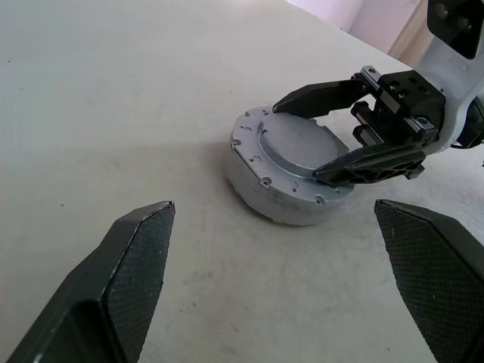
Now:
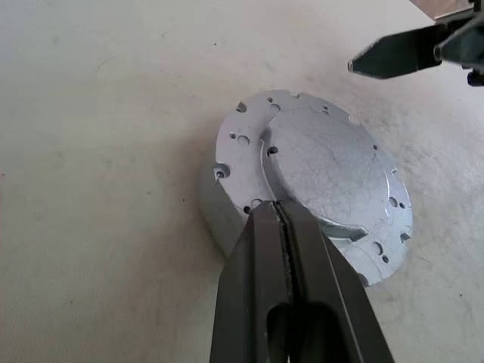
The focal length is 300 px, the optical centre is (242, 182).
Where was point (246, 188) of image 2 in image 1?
[250, 151]
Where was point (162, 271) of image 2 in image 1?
[205, 206]
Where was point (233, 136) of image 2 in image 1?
[242, 127]
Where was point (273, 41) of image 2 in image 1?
[269, 88]
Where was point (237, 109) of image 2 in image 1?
[245, 114]
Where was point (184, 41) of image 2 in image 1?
[209, 91]
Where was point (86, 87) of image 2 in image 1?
[153, 117]
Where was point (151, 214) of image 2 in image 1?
[196, 179]
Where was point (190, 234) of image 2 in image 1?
[220, 190]
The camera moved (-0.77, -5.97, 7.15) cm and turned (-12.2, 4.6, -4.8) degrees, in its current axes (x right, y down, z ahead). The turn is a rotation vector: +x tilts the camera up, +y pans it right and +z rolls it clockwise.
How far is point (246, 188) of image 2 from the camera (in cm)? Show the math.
In image 1: (250, 151)
Lens distortion: small
Corrected for the turn = (250, 151) rotated by (12.2, -4.6, 4.8) degrees = (231, 84)
Shift in y = 84 - 188 = -104 px
Pixels from centre = 84 - 182 = -98 px
Depth = (focal length * move down - pixels from centre * move ahead) / shift = (300 * (-5.97) - (-98) * 7.15) / (-104) = (-1791 - (-700.7)) / (-104) = -1090.3 / (-104) = 10.5 cm
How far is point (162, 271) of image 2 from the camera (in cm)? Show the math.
In image 1: (205, 206)
Lens distortion: small
Corrected for the turn = (205, 206) rotated by (12.2, -4.6, 4.8) degrees = (181, 137)
Shift in y = 137 - 271 = -134 px
Pixels from centre = 137 - 182 = -45 px
Depth = (focal length * move down - pixels from centre * move ahead) / shift = (300 * (-5.97) - (-45) * 7.15) / (-134) = (-1791 - (-321.75)) / (-134) = -1469.25 / (-134) = 11.0 cm
